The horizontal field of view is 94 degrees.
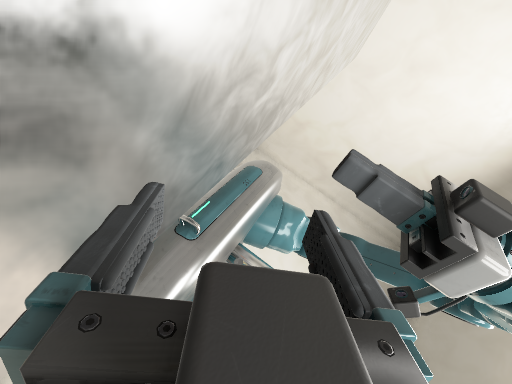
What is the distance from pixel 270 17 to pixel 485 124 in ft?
10.921

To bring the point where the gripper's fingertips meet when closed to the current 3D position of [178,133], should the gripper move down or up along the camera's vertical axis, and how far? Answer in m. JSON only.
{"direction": "up", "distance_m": 0.061}

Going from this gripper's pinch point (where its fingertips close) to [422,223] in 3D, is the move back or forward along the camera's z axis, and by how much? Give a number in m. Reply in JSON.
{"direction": "forward", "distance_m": 0.047}

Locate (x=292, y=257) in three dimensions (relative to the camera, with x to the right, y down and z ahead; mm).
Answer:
(489, 878, 3209)

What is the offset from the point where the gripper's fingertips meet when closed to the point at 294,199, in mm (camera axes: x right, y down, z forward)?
(628, 105, 3676)

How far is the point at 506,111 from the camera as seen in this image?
234.0 cm

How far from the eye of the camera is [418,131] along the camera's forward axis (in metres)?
2.827

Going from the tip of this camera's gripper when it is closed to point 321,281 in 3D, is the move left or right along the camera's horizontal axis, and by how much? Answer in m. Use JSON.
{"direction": "right", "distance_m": 0.026}

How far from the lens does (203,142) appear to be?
0.238m

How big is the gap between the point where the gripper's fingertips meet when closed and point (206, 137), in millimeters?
112

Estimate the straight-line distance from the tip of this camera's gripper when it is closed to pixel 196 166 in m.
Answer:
0.124

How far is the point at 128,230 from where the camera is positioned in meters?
0.102

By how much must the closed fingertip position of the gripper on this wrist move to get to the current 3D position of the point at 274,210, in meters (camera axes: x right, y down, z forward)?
(0.056, 0.030, 0.427)

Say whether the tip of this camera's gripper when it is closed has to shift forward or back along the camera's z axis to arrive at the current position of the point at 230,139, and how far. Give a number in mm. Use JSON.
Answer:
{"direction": "forward", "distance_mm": 142}

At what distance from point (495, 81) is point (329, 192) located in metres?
2.294

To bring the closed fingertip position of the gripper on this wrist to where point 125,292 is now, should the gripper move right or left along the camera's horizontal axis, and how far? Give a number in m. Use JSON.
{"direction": "left", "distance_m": 0.044}

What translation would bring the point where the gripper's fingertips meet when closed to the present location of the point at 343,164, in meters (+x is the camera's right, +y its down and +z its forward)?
(0.090, -0.040, 0.059)

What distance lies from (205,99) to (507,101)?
332.8 cm

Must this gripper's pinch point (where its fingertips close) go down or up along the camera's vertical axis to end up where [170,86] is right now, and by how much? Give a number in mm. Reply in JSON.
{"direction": "up", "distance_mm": 81}

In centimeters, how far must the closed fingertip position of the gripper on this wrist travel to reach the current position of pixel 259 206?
34.2
